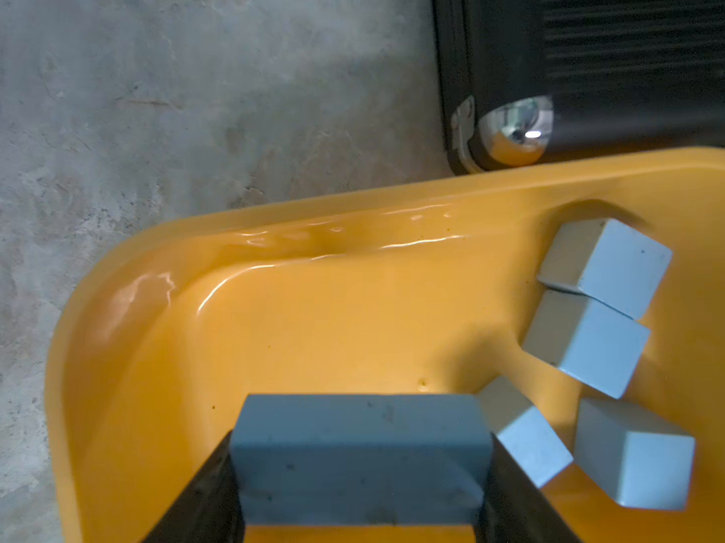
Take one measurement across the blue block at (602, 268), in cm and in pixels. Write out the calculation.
True size ≈ 3.0 cm
Edges: (591, 297), (622, 223)
Size in the image = √((622 - 591)² + (297 - 223)²) = 80 px
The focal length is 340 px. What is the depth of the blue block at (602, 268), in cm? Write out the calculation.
Depth = focal length × true size / size in the image = 340 × 3.0 / 80 = 12.8 cm
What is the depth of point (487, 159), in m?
0.112
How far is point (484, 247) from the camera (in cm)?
15.9
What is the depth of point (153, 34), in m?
0.159
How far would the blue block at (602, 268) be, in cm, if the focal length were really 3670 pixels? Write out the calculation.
Depth = focal length × true size / size in the image = 3670 × 3.0 / 80 = 137.6 cm
